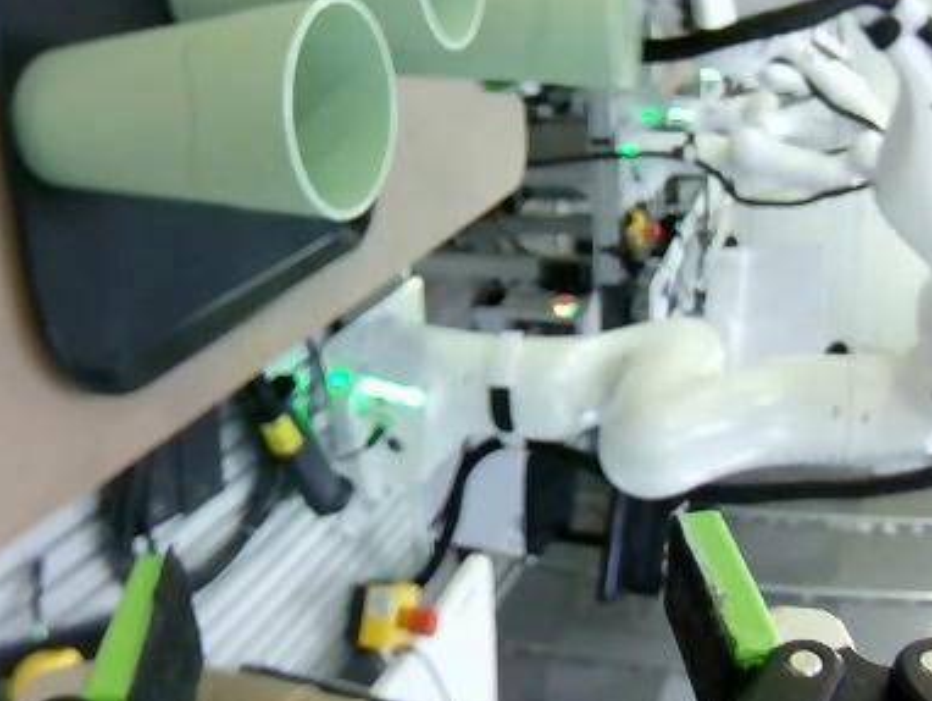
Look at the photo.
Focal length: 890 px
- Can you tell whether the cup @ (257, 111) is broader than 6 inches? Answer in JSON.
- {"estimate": false}
